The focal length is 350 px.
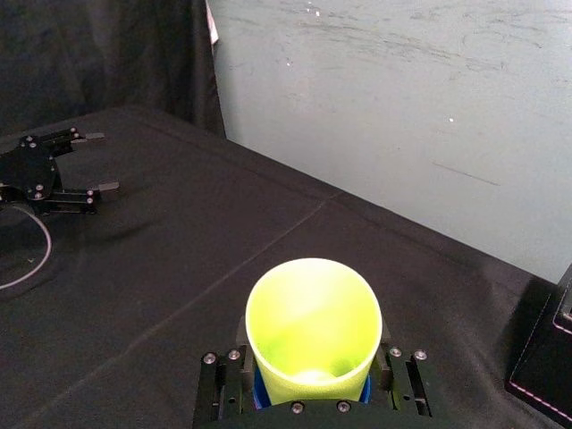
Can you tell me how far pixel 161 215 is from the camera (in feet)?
1.507

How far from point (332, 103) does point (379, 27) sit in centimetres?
18.3

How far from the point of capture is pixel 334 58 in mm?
716

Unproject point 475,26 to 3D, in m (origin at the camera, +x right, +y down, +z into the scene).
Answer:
(0.279, -0.292, 0.525)

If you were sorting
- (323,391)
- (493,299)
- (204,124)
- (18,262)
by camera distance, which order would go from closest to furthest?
(323,391)
(493,299)
(18,262)
(204,124)

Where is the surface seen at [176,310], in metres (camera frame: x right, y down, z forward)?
(-0.109, 0.087, 0.338)

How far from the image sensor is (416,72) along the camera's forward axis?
24.22 inches

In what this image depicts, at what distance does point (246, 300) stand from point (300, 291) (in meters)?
0.179

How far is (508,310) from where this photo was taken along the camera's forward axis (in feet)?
1.099

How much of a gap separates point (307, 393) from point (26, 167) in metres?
0.342

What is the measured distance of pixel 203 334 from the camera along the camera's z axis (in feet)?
1.038

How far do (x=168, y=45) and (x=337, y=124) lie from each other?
0.422 metres

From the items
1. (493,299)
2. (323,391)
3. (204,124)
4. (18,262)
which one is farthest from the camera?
(204,124)

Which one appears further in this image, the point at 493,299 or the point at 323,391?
the point at 493,299

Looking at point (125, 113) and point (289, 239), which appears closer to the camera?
point (289, 239)

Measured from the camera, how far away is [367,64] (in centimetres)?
67.2

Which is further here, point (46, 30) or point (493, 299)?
point (46, 30)

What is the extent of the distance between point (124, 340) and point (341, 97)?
625 millimetres

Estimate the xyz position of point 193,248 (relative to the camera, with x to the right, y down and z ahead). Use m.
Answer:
(-0.112, 0.032, 0.410)

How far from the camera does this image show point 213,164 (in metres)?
0.571

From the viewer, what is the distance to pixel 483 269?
1.243 feet

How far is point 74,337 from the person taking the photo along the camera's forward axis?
314 mm

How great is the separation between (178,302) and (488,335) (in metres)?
0.291
